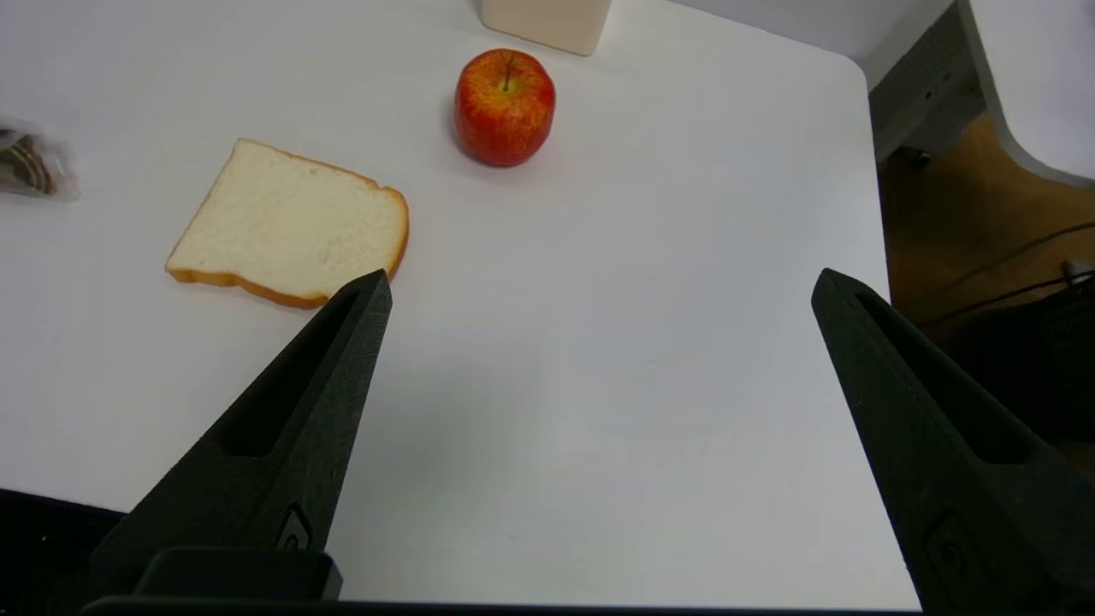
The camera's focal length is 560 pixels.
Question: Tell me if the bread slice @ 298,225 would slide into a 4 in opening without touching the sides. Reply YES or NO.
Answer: NO

